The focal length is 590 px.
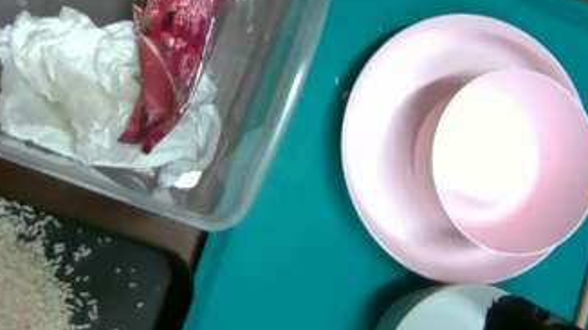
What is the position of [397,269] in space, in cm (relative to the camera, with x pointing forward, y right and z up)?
(43.5, 7.1, -7.2)

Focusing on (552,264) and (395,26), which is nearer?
(395,26)

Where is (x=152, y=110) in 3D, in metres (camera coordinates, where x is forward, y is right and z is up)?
(0.333, -0.083, 0.031)

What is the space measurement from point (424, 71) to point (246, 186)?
16.8 centimetres

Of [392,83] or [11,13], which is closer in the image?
[11,13]

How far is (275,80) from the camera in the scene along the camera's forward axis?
371 mm

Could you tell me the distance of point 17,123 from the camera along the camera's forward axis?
0.308 m

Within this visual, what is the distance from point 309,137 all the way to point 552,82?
0.542 feet

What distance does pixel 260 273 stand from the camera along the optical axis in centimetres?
40.6

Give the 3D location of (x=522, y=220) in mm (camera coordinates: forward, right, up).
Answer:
(443, 157, -38)

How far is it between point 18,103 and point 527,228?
34.8 centimetres

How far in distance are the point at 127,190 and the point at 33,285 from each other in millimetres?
100

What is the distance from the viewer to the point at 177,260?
0.389m

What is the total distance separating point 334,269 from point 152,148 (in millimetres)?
158

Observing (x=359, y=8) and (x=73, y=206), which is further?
(x=359, y=8)

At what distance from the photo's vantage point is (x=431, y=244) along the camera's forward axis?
0.430m

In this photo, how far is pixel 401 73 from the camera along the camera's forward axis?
422 millimetres

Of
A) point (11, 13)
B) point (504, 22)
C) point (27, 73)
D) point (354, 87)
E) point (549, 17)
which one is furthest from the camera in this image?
point (549, 17)

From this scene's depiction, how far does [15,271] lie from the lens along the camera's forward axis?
35.6 centimetres

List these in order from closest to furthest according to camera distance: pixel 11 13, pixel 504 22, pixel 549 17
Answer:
pixel 11 13 < pixel 504 22 < pixel 549 17

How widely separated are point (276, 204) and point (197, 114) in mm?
89

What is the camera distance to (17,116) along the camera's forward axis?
12.14 inches

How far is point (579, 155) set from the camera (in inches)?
17.10
